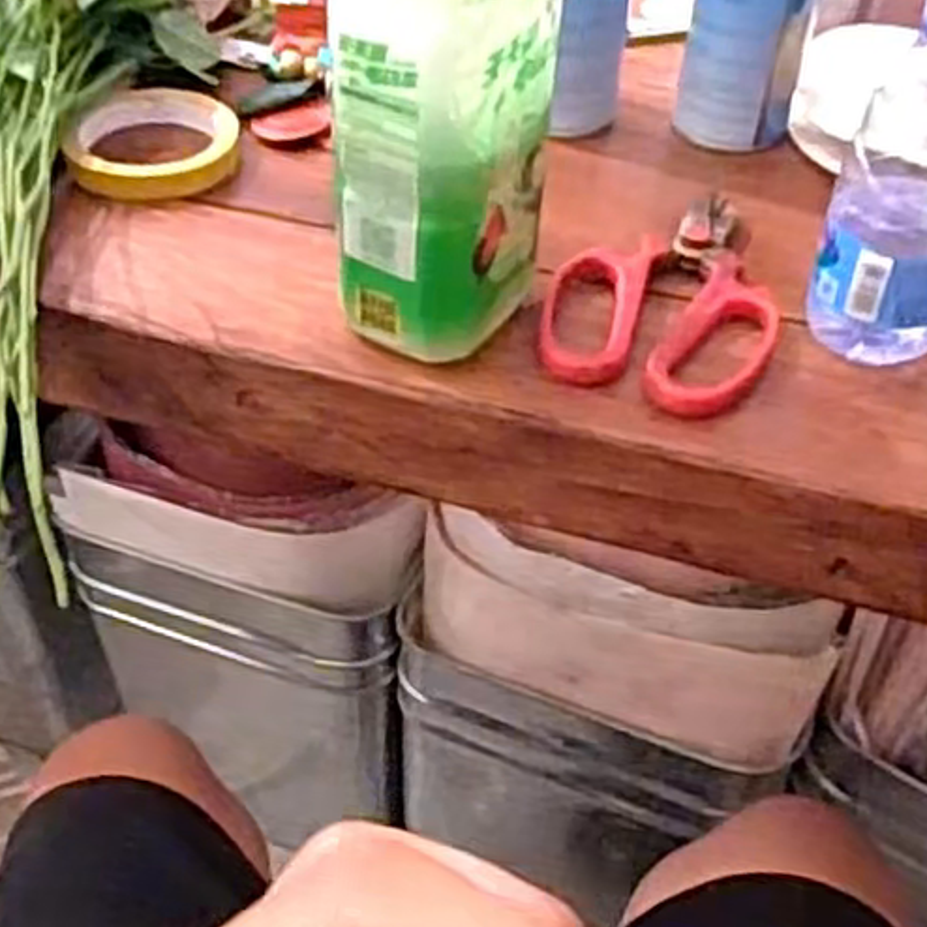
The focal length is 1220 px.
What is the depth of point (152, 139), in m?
0.674
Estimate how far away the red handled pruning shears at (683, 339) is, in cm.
59.0
